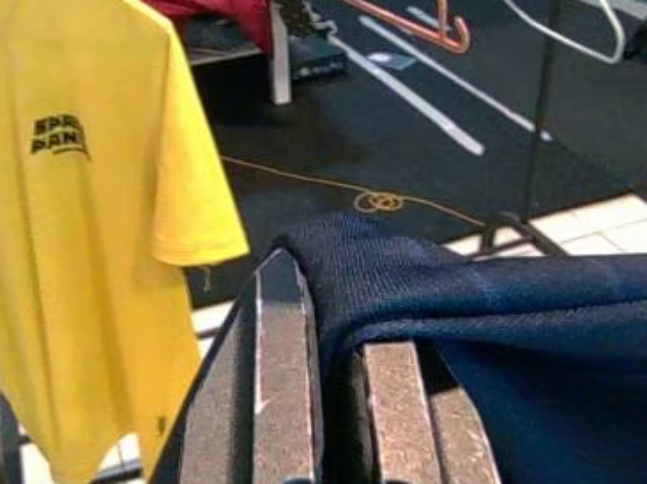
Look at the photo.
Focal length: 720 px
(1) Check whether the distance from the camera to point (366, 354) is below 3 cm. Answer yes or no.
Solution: No
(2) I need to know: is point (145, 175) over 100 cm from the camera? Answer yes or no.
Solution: No
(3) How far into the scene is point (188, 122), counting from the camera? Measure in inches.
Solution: 22.2
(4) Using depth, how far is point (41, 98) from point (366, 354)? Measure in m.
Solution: 0.568
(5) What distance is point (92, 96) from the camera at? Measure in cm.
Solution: 56.5
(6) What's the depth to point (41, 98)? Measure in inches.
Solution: 22.6
